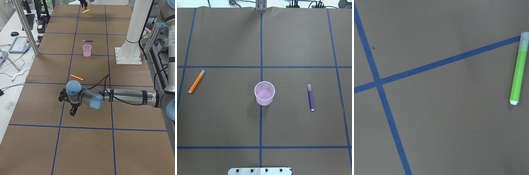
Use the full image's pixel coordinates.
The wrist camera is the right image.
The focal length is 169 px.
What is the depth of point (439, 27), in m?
0.30
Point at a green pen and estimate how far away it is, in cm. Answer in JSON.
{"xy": [519, 69], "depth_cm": 30.7}
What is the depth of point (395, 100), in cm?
29.1
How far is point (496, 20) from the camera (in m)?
0.32
